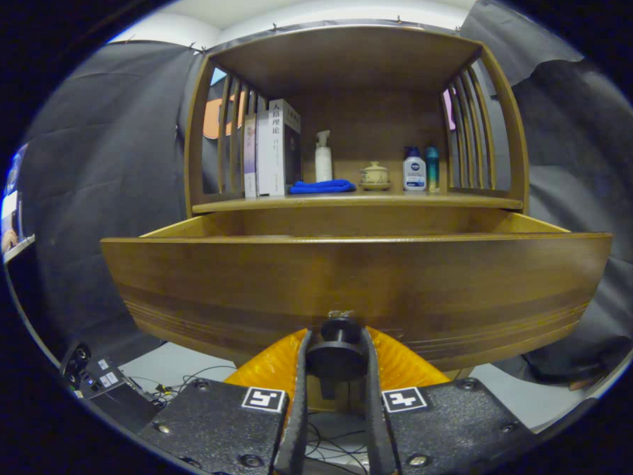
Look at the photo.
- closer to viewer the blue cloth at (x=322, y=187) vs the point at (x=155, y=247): The point at (x=155, y=247)
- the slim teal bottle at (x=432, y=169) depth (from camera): 52.9cm
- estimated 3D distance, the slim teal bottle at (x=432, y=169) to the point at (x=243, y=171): 48.4cm
